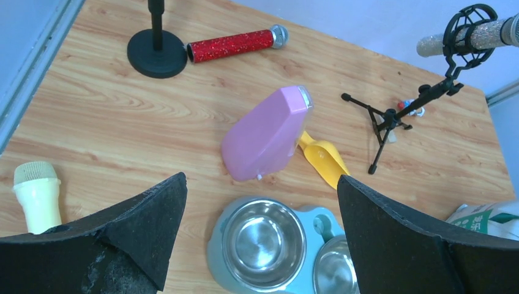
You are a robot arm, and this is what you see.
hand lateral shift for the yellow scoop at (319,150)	Right 4.1 inches
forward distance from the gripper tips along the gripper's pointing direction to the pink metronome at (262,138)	6.6 inches
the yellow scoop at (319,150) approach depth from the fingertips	9.2 inches
